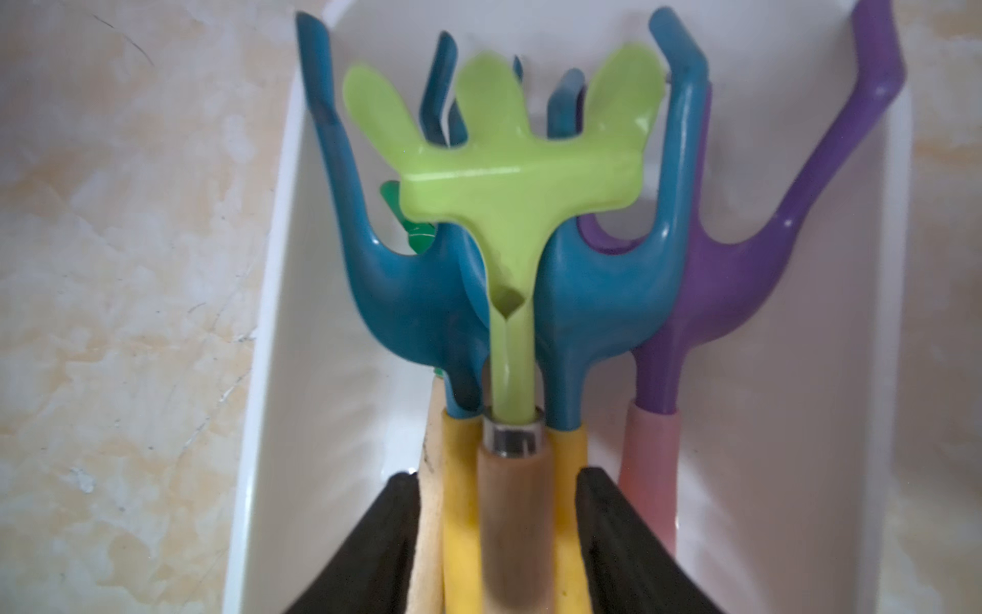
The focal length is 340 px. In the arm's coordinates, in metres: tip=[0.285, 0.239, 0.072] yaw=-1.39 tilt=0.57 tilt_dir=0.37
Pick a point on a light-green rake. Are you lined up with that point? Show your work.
Light-green rake: pixel (510, 180)
Spot straight below the gripper: (496, 498)
Error right in the image ≈ 0.004 m
Error up in the image ≈ 0.079 m
Image right, in the arm's axes = (cos(yaw), sin(yaw)) = (cos(-1.39), sin(-1.39)) = (0.180, -0.984)
Image up, in the arm's axes = (-sin(yaw), cos(yaw)) = (0.984, 0.180)
Move = error right · image right + error up · image up = 0.004 · (0.180, -0.984) + 0.079 · (0.984, 0.180) = (0.078, 0.010) m
New position = tip + move = (0.285, 0.239) + (0.078, 0.010) = (0.363, 0.249) m
Distance to move = √(0.078² + 0.010²) = 0.079 m
Lined up (within 0.02 m)? 0.079 ≥ 0.02, so no
